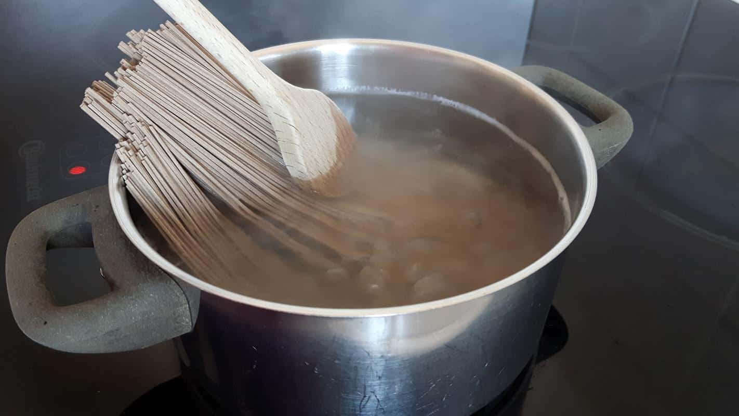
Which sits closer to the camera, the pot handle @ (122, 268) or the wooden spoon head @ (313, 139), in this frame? the pot handle
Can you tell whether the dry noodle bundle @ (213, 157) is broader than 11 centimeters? no
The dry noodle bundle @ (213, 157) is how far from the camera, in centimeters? 40.3 centimeters
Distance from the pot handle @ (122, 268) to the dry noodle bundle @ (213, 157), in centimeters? 7.9 centimeters
